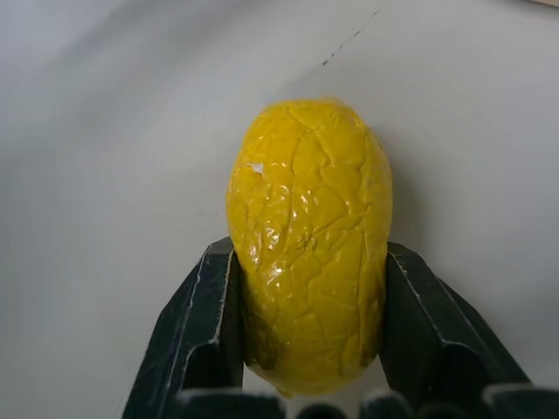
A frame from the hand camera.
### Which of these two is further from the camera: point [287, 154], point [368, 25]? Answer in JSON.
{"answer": "point [368, 25]"}

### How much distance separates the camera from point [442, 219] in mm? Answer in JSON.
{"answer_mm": 103}

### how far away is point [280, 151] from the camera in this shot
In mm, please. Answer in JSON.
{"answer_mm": 77}

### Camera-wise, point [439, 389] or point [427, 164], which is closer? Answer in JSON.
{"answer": "point [439, 389]"}

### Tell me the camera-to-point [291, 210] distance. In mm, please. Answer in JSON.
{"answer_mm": 72}

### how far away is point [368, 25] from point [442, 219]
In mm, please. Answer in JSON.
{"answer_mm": 83}

